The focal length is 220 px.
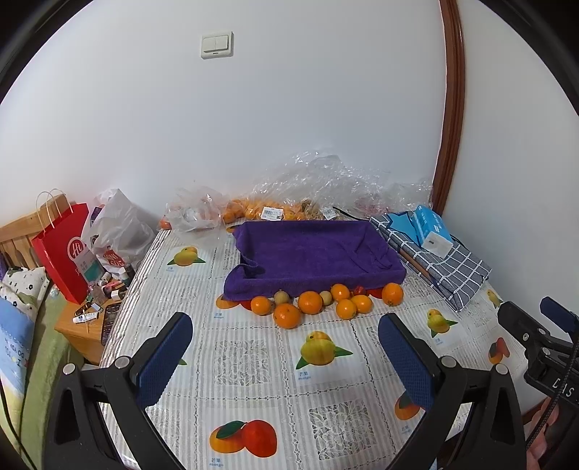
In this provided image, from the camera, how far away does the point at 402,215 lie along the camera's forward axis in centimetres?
59.5

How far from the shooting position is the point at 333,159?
63.1 centimetres

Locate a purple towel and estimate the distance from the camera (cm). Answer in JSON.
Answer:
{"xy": [314, 249], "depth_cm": 50.5}

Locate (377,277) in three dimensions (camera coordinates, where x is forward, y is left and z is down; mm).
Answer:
(400, -177, 52)

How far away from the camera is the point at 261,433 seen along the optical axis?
0.652ft

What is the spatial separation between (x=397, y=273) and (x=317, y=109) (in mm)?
494

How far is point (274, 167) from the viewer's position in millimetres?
623

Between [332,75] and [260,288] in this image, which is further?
[332,75]

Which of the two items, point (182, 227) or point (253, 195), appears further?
point (253, 195)

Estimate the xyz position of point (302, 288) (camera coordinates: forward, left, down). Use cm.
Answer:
(38.5, -2.9, 6.6)

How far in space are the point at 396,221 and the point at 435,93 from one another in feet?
1.747

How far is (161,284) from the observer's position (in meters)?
0.395

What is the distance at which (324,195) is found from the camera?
24.80 inches

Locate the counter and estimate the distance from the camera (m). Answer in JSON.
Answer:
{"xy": [253, 364], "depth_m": 0.281}

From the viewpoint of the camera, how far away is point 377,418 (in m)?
0.212

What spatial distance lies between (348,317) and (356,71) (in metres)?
0.666

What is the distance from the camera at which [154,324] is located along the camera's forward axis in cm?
31.9

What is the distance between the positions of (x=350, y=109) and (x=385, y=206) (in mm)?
324

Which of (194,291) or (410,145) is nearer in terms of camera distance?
(194,291)
